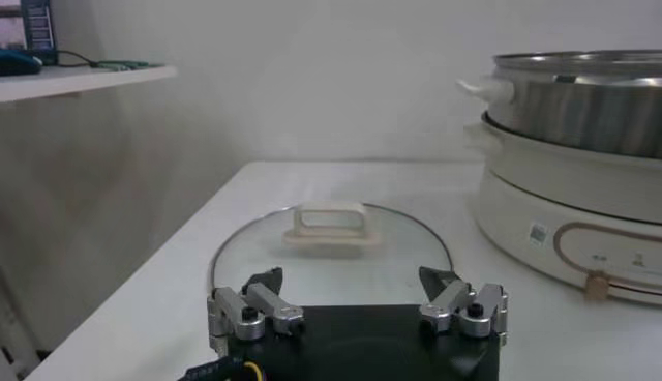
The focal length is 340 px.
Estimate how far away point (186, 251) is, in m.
0.442
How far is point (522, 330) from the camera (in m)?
0.303
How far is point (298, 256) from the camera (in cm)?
41.8
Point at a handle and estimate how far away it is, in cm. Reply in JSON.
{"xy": [492, 89], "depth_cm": 36.5}
